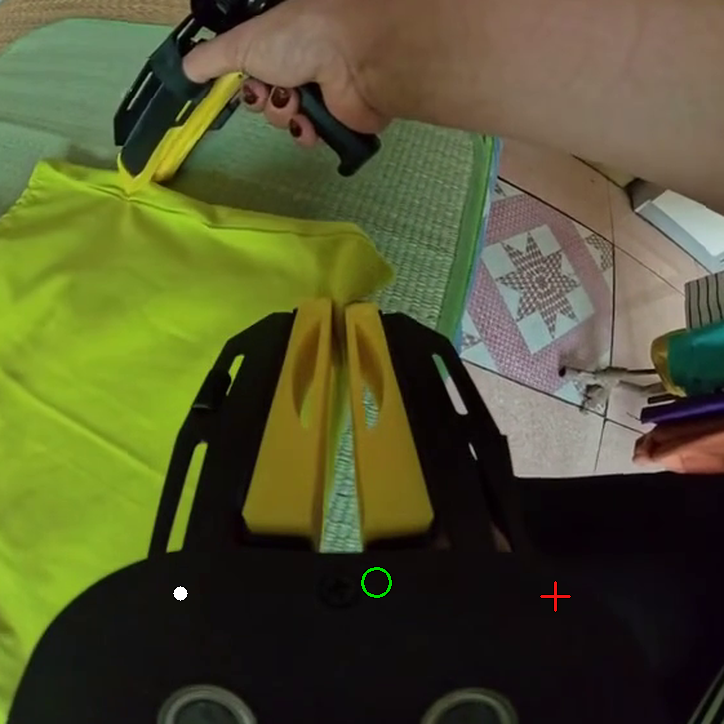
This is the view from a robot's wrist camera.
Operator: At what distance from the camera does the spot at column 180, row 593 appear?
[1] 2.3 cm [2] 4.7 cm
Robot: 2
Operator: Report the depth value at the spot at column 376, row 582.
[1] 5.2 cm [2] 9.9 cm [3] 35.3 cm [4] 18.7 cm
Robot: 1
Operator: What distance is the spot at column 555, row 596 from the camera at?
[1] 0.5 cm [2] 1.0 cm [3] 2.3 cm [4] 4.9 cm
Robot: 4
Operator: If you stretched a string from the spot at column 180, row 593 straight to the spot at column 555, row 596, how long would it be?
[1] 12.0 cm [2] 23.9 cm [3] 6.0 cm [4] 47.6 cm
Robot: 3
